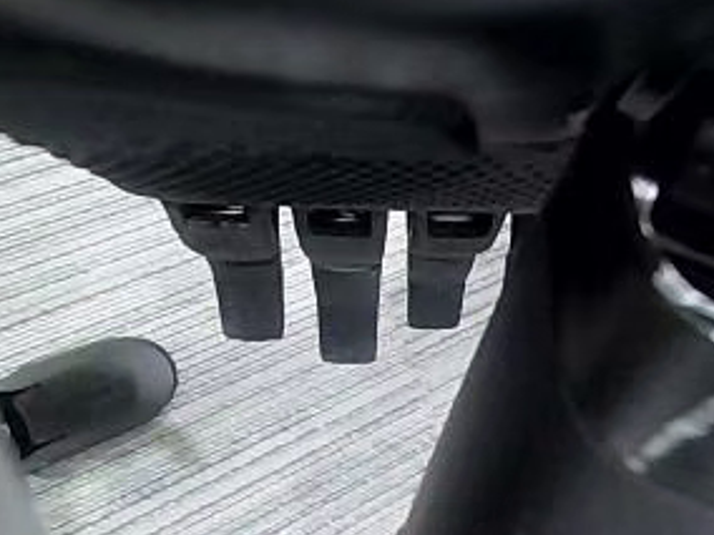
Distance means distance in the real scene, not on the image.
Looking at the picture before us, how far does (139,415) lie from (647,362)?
54.7 centimetres

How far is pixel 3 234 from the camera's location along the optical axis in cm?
56.0

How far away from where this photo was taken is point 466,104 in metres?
0.062

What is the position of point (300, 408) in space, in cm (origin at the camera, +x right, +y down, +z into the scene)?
(-4.5, 11.4, 61.5)

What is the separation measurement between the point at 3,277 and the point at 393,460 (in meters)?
0.324

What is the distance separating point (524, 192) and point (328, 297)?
0.267 ft

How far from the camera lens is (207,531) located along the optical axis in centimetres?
58.2

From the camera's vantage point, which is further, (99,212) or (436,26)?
(99,212)

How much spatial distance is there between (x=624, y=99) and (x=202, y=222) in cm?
7.0

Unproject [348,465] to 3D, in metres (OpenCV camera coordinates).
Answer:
(-0.007, 0.165, 0.625)

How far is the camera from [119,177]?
86 mm

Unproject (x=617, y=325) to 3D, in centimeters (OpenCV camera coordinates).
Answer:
(2.2, 0.5, 6.1)

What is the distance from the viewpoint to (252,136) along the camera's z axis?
0.234 ft

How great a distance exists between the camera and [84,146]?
0.076 m

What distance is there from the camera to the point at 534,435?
6.7 cm

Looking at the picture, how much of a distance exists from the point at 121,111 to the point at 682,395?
0.167 ft

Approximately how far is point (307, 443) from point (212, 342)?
0.364ft

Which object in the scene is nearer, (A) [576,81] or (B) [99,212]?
(A) [576,81]

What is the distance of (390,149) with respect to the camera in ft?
0.238

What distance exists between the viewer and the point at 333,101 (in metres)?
0.062
